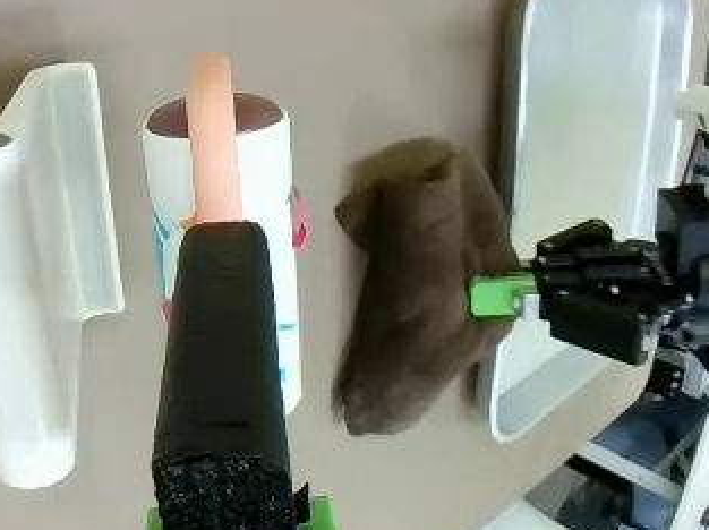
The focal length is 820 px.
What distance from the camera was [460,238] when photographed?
0.449m

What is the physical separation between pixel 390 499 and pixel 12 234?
0.440m

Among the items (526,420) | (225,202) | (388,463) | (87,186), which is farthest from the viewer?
(526,420)

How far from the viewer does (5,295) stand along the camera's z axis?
8.13 inches

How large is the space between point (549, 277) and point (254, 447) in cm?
35.5

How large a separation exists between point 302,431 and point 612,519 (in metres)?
2.246

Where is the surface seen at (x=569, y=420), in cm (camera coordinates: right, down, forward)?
(22.4, 15.4, 81.2)

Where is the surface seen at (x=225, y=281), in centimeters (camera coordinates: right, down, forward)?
(-2.4, 0.3, 15.2)

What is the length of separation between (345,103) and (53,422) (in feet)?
0.813

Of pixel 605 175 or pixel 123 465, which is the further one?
pixel 605 175

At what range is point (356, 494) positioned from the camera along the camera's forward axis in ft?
1.803

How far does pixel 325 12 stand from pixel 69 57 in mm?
142

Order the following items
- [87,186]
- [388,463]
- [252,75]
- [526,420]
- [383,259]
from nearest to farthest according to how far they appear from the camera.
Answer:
[87,186]
[252,75]
[383,259]
[388,463]
[526,420]

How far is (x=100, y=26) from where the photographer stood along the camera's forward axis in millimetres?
304

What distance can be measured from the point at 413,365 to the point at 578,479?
240.9 cm

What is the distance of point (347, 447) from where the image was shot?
20.46 inches

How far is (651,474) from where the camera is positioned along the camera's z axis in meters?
2.131

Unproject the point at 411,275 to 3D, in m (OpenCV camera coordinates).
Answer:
(0.031, 0.005, 0.446)

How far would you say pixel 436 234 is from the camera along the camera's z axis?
0.440 meters

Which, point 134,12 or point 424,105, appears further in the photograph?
point 424,105

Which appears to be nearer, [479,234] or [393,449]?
[479,234]

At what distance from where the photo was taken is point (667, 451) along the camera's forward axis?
2.182 m

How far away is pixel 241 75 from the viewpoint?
36.4cm
